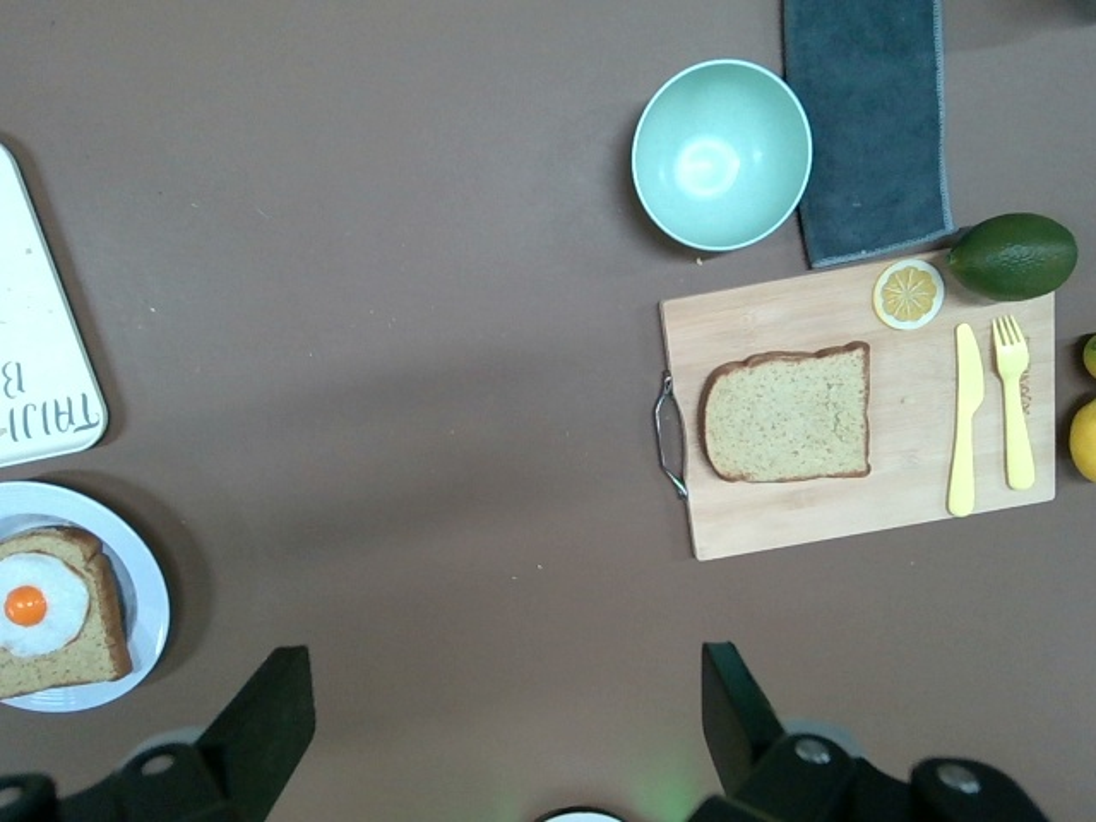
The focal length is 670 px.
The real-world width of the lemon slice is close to 58mm.
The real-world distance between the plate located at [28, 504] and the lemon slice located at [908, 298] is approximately 768mm.
